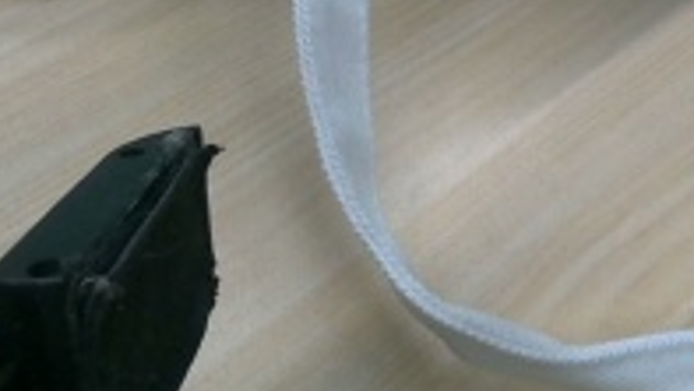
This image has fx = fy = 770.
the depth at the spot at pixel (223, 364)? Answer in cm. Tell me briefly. Somewhere near 15.0 cm.
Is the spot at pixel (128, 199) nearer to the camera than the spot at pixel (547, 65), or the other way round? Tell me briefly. The spot at pixel (128, 199) is closest.
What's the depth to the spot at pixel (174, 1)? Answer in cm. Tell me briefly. Estimated at 18.8 cm.
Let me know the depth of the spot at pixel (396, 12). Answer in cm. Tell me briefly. 18.8 cm, roughly.
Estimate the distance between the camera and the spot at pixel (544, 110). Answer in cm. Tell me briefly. Close to 17.7 cm.
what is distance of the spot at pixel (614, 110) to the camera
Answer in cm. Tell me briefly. Depth: 17.8 cm.
